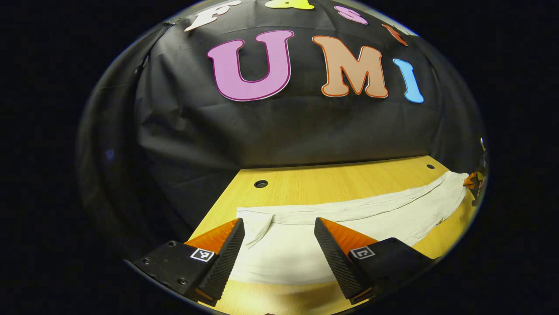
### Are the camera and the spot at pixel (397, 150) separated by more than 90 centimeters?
No

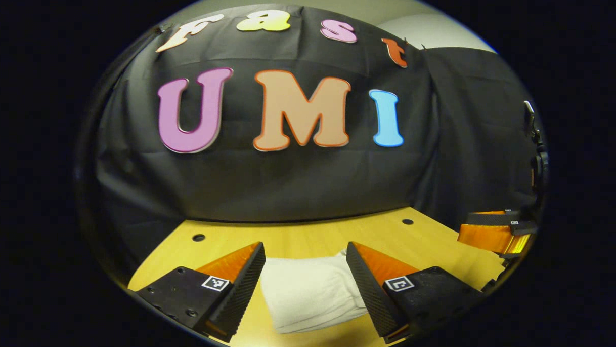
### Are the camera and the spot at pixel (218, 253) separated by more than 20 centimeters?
Yes

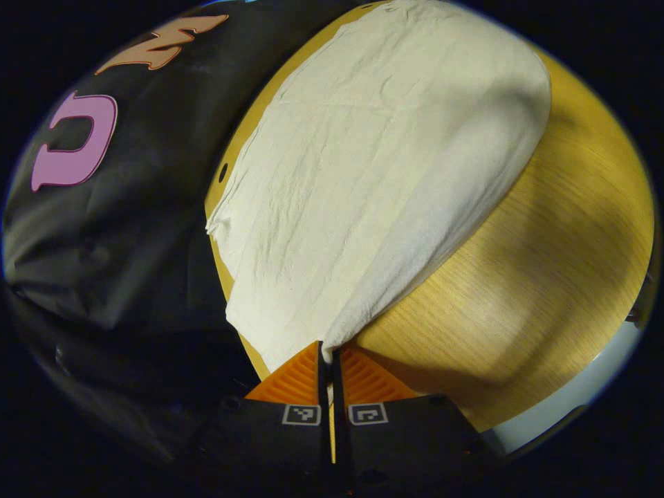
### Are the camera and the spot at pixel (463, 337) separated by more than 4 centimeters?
Yes

